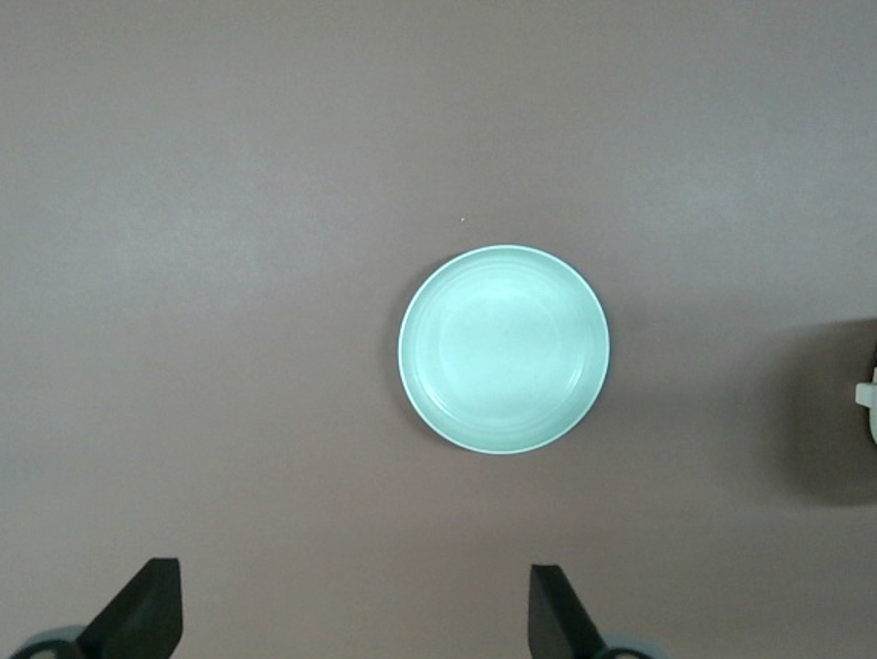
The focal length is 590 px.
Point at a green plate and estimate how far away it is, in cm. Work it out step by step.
Location: (504, 332)
Opposite edges: (399, 349), (608, 349)
Apparent span = 608 - 399 = 209 px
True span ≈ 18.4 cm
Depth = focal length * true span / apparent span = 590 * 18.4 / 209 = 51.9 cm
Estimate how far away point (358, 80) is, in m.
0.512
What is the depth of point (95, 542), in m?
0.581
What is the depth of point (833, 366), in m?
0.527
